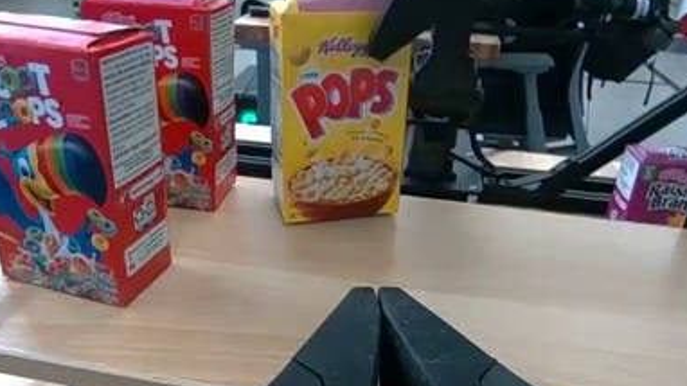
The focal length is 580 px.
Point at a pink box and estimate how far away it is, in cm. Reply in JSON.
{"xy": [662, 173], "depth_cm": 54.5}
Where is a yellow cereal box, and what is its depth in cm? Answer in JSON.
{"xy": [339, 90], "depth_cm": 31.5}
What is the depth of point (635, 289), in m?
0.304
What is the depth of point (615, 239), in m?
0.350
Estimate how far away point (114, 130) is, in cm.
23.9
